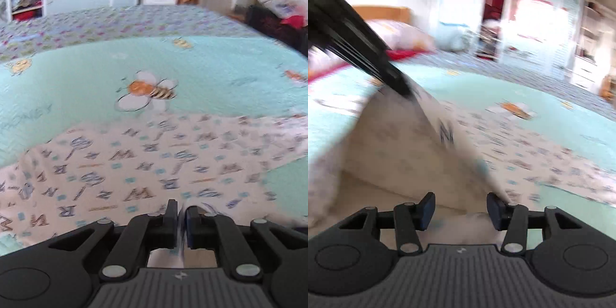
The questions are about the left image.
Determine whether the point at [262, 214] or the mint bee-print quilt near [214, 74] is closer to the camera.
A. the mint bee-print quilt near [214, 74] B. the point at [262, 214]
B. the point at [262, 214]
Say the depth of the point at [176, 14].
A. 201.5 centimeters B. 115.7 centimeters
B. 115.7 centimeters
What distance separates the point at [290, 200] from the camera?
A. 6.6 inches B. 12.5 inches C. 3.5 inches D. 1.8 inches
B. 12.5 inches
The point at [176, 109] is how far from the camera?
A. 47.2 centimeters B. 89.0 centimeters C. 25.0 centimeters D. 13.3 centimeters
A. 47.2 centimeters
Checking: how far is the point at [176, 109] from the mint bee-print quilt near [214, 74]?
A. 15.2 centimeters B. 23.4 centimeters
B. 23.4 centimeters
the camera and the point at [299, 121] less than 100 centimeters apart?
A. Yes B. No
A. Yes
